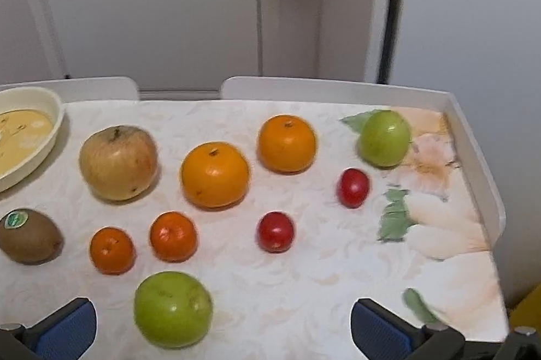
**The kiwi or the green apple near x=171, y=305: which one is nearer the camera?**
The green apple.

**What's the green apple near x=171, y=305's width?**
52 mm.

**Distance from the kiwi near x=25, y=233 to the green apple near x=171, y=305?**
153 mm.

